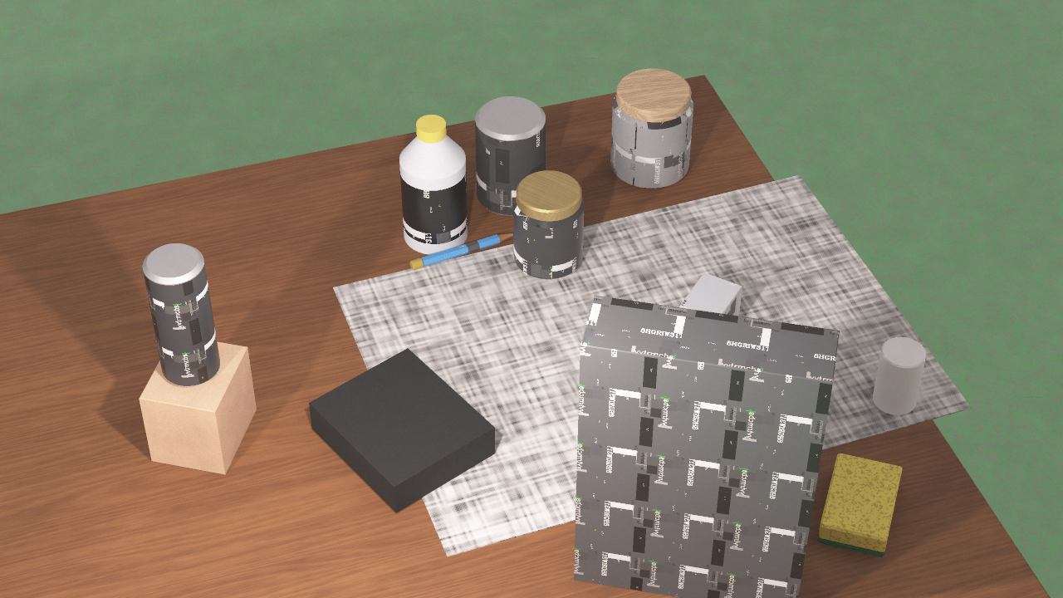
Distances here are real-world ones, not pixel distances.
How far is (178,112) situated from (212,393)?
192.1 cm

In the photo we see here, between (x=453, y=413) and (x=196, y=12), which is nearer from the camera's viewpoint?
(x=453, y=413)

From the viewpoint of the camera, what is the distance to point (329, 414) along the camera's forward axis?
5.688ft

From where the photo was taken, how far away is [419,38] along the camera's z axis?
3.70 meters

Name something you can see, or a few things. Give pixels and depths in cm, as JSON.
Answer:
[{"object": "pencil", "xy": [458, 251], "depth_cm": 194.4}, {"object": "bottle", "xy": [433, 188], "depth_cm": 189.4}]

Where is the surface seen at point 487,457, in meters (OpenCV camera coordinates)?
(-0.041, 0.148, 1.744)

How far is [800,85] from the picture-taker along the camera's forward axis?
358.6cm

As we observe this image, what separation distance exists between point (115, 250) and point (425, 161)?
1.145 ft

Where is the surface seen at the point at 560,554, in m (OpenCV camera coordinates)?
(0.026, 0.227, 1.664)

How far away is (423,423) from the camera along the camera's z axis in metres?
1.73

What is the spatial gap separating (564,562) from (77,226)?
684 mm

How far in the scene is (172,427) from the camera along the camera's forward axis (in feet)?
5.58

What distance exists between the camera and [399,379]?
1767 millimetres

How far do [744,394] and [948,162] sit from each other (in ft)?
6.85

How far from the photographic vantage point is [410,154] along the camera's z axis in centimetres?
189.2

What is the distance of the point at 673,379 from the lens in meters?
1.45

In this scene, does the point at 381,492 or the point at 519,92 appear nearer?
the point at 381,492
